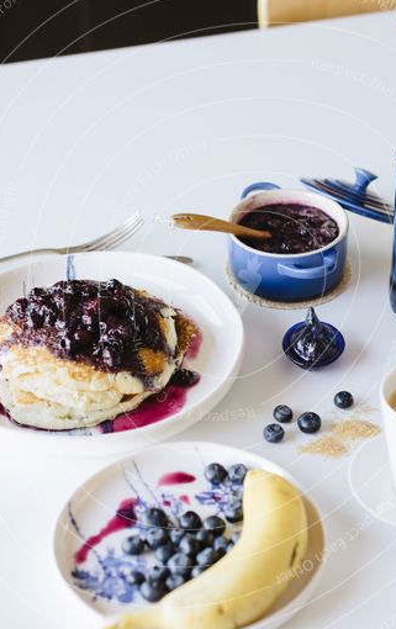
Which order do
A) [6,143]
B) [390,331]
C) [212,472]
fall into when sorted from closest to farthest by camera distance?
1. [212,472]
2. [390,331]
3. [6,143]

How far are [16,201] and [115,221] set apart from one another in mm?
155

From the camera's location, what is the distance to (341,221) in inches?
52.1

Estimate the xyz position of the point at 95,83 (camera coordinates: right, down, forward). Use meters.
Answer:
(-0.17, -0.38, 1.82)

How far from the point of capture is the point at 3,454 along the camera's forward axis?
117 centimetres

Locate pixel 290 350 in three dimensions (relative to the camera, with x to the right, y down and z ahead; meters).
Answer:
(0.10, 0.04, 1.25)

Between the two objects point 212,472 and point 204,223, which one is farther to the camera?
point 204,223

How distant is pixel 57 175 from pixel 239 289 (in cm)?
41

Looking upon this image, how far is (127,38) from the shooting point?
346cm

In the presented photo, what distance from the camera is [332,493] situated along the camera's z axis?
1.08 meters

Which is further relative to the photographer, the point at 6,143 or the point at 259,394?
the point at 6,143

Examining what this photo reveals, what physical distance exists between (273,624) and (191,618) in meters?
0.07

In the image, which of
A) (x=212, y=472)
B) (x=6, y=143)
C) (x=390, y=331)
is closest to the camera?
(x=212, y=472)

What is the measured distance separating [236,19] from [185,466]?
2.65 metres

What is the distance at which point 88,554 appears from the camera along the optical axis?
1.02 metres

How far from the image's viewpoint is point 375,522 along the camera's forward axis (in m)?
1.05

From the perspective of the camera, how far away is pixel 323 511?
41.9 inches

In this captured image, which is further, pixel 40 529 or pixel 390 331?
pixel 390 331

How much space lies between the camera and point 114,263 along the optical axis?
1384mm

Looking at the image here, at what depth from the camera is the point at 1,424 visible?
3.76ft

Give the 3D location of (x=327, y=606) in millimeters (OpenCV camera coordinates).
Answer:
(116, 260, 983)

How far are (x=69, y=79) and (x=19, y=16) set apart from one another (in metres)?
1.68

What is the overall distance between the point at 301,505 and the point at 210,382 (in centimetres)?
21
